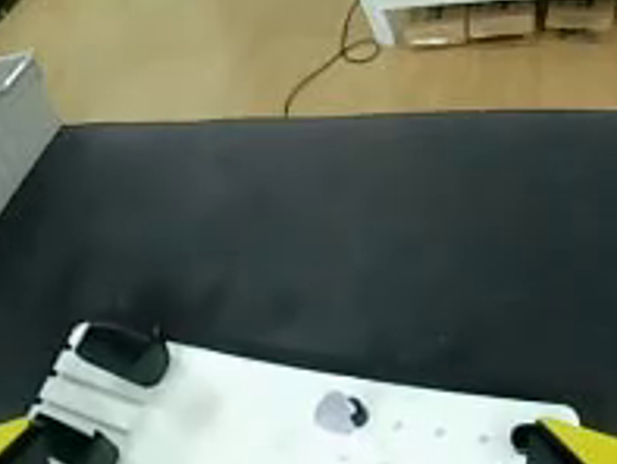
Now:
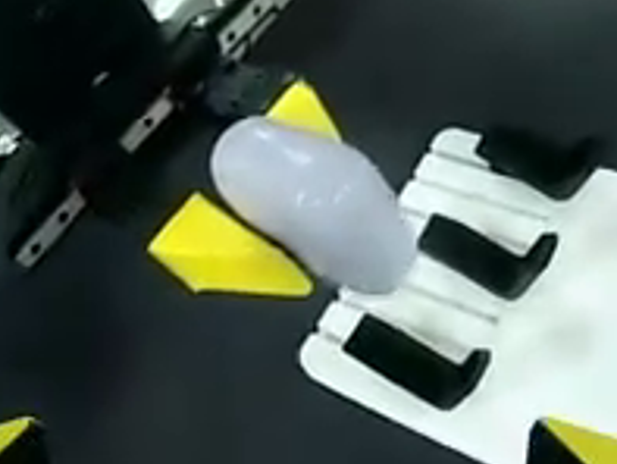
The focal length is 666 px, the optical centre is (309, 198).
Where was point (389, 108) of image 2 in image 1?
[57, 303]
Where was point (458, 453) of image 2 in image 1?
out of view
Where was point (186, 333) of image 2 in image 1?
out of view
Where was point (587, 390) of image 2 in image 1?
out of view
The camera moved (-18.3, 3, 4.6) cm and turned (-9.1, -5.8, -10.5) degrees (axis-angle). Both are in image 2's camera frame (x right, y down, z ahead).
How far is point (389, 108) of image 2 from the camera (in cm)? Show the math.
Same point in image 1: (57, 303)
Lens distortion: too large to triangulate
Depth ≈ 40.7 cm
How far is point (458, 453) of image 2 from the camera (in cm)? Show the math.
Same point in image 1: out of view, so can't triangulate
Depth ≈ 26.2 cm
